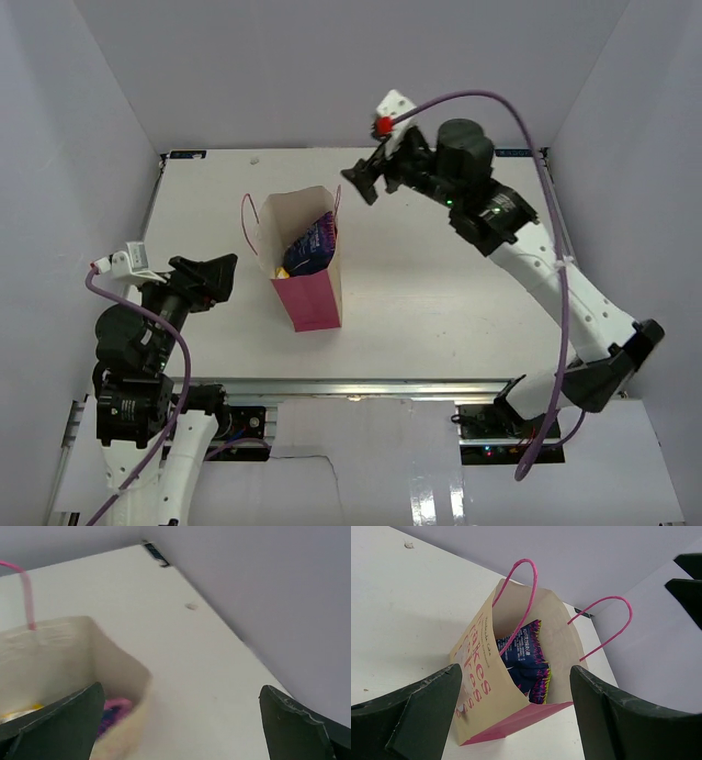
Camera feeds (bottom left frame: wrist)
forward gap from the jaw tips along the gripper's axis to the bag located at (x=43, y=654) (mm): 146
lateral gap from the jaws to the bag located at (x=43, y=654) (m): left by 0.178
